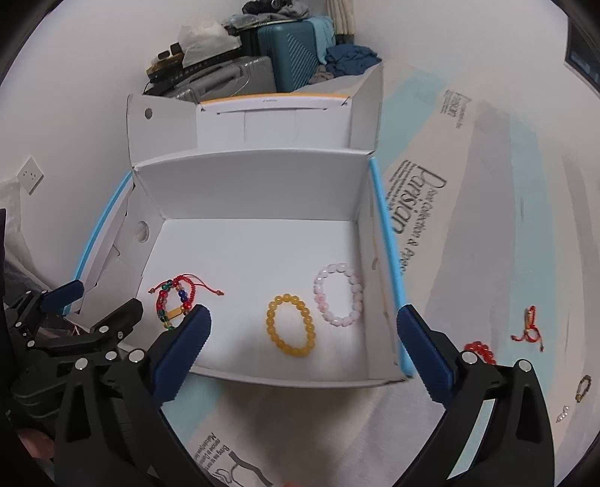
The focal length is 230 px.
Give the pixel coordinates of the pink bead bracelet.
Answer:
(339, 294)

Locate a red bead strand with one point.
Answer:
(480,350)

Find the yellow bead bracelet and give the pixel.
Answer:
[291,330]

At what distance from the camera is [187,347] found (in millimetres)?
81

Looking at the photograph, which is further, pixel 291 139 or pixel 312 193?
pixel 291 139

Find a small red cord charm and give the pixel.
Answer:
[529,326]

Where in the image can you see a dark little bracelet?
(583, 388)

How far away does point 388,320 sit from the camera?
0.167m

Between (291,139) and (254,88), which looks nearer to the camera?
(291,139)

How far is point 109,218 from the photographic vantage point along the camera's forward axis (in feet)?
0.717

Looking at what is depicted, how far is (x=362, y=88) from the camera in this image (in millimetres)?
314

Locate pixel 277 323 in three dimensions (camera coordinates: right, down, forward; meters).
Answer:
(-0.034, 0.093, 0.258)

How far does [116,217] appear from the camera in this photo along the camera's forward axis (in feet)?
0.763

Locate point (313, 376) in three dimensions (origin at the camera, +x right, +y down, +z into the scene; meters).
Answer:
(0.008, 0.145, 0.223)

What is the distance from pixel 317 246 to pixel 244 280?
108 mm

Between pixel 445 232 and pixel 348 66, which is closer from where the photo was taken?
pixel 445 232

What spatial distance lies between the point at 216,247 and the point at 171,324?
130 mm

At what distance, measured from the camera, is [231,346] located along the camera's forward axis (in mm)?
242

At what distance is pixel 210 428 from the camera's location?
0.611 feet

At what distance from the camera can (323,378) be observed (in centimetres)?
22.2

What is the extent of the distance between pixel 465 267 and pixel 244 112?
509mm

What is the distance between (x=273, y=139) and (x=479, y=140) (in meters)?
0.593
